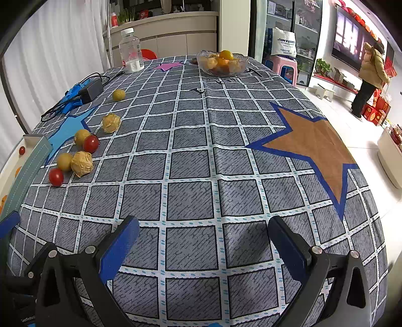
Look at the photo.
* **measured depth of pixel (238, 257) (m):** 0.097
* **camera-to-checked tabletop at pixel (191, 156) distance (m):** 0.154
* **depth separation pixel (146, 203) to pixel (127, 151) (m):** 0.040
* **camera depth of pixel (327, 227) (m):** 0.100
* **camera proximity pixel (80, 148) vs pixel (103, 182):** pixel (103, 182)
* **pixel (227, 159) → the checked tabletop at pixel (191, 156) length (m):** 0.035
* **sensor-to-pixel (227, 159) distance (m):** 0.150
